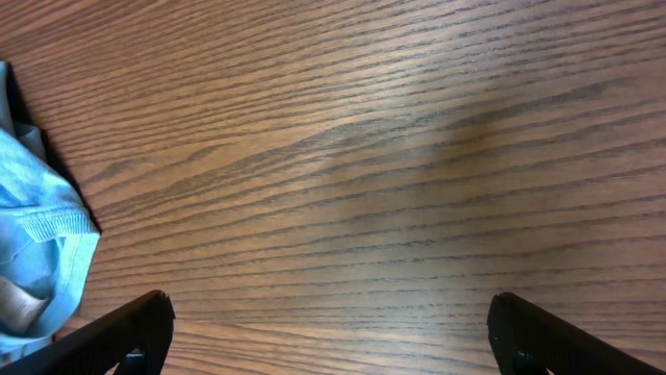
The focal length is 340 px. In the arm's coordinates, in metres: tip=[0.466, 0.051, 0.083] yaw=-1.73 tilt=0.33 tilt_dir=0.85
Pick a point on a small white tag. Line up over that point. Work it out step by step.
Small white tag: pixel (22, 307)
Spot straight below the gripper: (378, 211)
Gap right in the image ≈ -0.271 m
Gap up in the image ≈ -0.099 m
Image right, in the arm's axes = (cos(yaw), sin(yaw)) = (cos(-1.73), sin(-1.73)) = (-0.159, -0.987)
Image up, in the arm's axes = (-sin(yaw), cos(yaw)) = (0.987, -0.159)
Move = gap right × image right + gap up × image up = -0.271 × (-0.159, -0.987) + (-0.099) × (0.987, -0.159) = (-0.055, 0.283) m
New position = tip + move = (0.466, 0.051) + (-0.055, 0.283) = (0.411, 0.334) m
Distance to move = √((-0.055)² + 0.283²) = 0.288 m
Already lined up (within 0.02 m)? 0.288 ≥ 0.02, so no
